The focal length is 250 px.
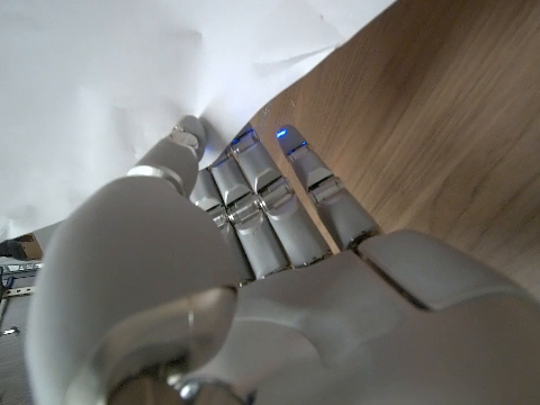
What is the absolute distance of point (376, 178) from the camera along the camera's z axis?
21.7cm

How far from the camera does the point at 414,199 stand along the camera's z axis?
0.627 ft

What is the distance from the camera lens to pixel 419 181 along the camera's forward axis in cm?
18.7

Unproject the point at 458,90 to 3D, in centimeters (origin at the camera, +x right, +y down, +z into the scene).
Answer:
(11.1, -6.1, 16.5)

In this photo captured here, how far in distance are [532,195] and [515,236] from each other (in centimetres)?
2.1

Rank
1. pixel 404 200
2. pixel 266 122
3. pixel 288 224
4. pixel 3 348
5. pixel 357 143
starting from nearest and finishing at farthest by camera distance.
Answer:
pixel 288 224, pixel 404 200, pixel 357 143, pixel 266 122, pixel 3 348

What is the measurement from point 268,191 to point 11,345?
1.944 metres

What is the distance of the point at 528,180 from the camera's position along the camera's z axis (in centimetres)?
14.1

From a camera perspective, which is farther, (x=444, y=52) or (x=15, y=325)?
(x=15, y=325)

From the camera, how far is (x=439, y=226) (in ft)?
0.582

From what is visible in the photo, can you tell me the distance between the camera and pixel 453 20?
0.165 meters

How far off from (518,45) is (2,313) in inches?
81.58

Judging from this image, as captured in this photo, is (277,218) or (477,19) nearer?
(277,218)

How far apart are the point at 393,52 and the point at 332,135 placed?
7.8 centimetres

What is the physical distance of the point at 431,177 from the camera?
0.181m

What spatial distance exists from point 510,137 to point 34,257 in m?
1.969

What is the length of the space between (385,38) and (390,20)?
0.035ft

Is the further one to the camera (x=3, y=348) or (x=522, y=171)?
(x=3, y=348)

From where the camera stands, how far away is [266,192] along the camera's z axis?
0.391 feet

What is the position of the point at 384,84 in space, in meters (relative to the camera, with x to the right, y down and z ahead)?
(0.087, -0.083, 0.207)

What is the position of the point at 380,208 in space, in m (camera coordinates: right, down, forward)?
(0.088, 0.005, 0.214)

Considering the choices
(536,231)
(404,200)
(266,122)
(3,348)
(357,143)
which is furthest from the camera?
(3,348)

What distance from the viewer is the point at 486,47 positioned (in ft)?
0.500
